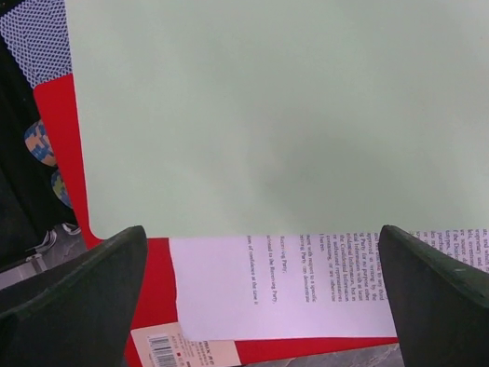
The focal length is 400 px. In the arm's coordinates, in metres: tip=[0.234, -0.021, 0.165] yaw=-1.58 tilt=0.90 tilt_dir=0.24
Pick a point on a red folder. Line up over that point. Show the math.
Red folder: pixel (53, 93)
Going straight down, the gripper lands at: (317, 208)
Offset right in the picture ≈ -0.182 m
Offset up in the picture ≈ 0.080 m
Picture right, in the arm's axes = (cos(yaw), sin(yaw)) = (cos(-1.58), sin(-1.58)) = (-0.009, -1.000)
Picture up, in the arm's axes = (-sin(yaw), cos(yaw)) = (1.000, -0.009)
Move = offset right * picture right + offset up * picture up = -0.182 * (-0.009, -1.000) + 0.080 * (1.000, -0.009) = (0.082, 0.181) m
Goal = tip + move = (0.234, -0.021) + (0.082, 0.181) = (0.316, 0.160) m
Distance to move = sqrt(0.082^2 + 0.181^2) = 0.199 m
Lined up to begin with (within 0.02 m)? 0.199 >= 0.02, so no
